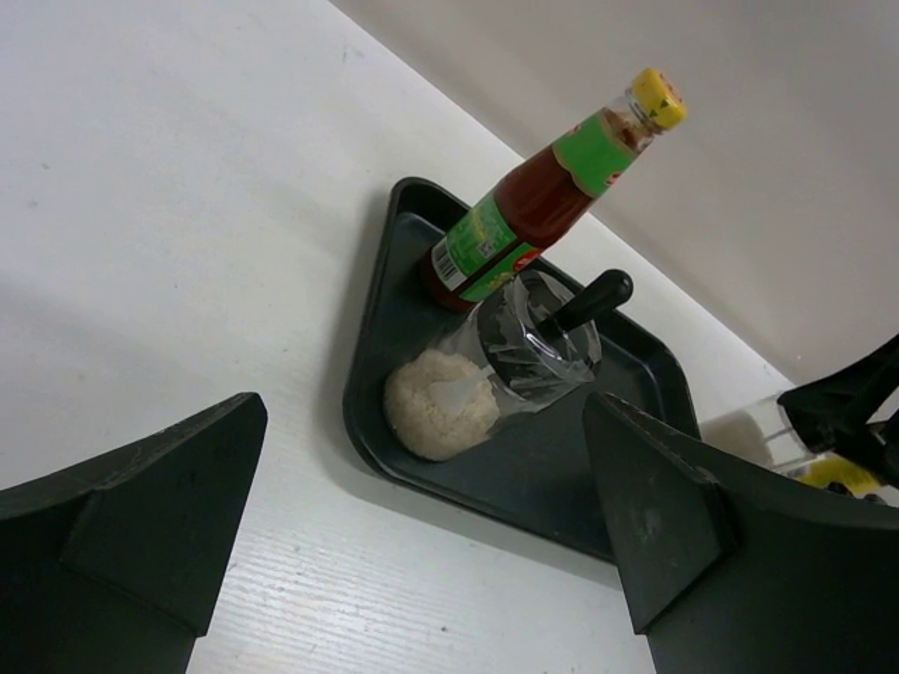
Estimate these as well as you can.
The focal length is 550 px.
To reach the red-green bottle at (542, 211), the hand has to go right.
The gap between the jaw tips and the tray at (562, 478) is about 26.2 centimetres.
Counting only the direction the gripper points, the red-green bottle at (542, 211) is ahead of the jaw tips by 18.2 centimetres.
